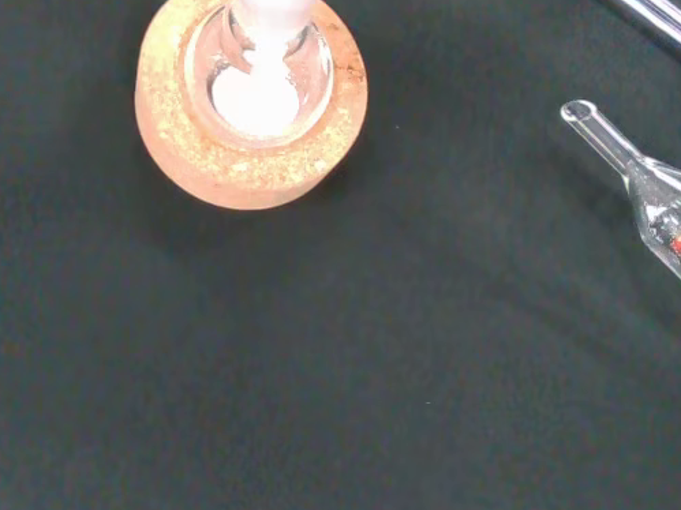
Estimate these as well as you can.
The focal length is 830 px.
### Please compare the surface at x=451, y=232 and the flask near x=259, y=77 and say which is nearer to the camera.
The flask near x=259, y=77

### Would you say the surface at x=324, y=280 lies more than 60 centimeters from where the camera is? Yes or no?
No

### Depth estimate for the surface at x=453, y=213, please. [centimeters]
32.3 centimeters

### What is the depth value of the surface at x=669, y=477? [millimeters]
327 millimeters

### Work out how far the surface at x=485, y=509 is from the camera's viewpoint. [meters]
0.304 meters

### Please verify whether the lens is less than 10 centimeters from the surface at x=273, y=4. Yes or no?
No

